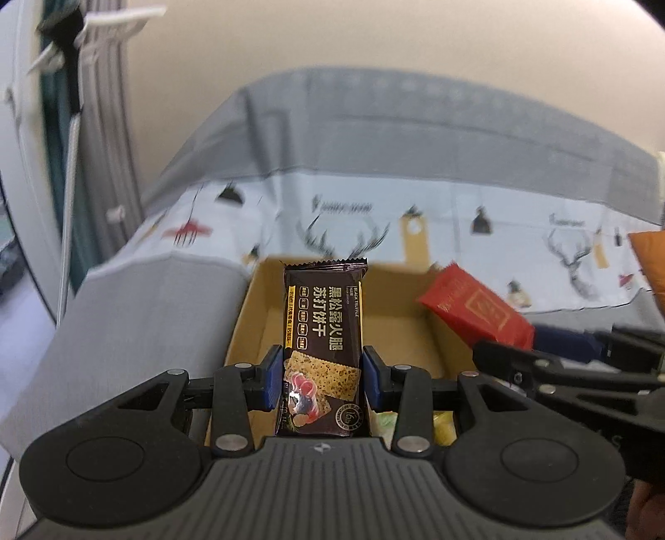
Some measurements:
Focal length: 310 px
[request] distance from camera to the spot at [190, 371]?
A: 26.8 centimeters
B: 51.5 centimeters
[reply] A
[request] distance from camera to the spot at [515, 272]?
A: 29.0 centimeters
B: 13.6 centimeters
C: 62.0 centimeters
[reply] C
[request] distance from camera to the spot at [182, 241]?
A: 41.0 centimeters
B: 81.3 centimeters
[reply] A
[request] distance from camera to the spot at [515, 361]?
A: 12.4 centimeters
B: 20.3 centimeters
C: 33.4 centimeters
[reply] A
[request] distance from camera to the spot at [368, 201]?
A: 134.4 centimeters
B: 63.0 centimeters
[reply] B
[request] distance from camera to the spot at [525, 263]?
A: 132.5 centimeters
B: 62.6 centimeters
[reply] B
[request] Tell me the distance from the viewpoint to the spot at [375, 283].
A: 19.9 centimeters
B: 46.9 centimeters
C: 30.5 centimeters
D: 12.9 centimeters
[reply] B
